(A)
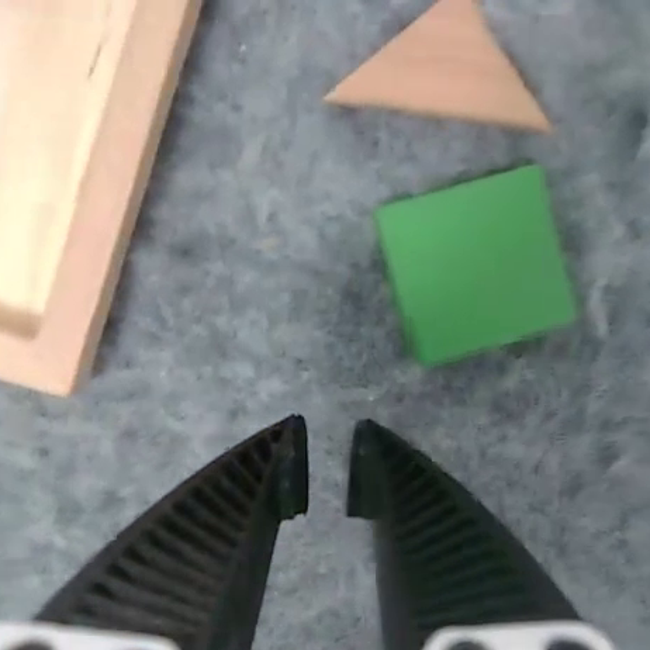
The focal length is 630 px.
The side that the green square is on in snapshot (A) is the right.
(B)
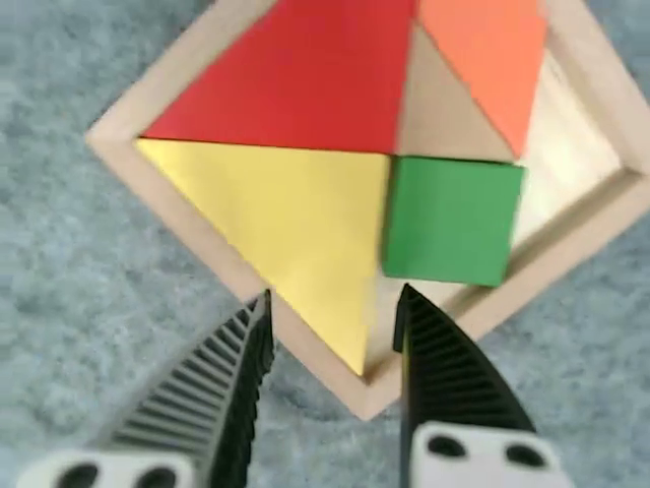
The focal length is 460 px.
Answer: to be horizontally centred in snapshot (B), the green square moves left.
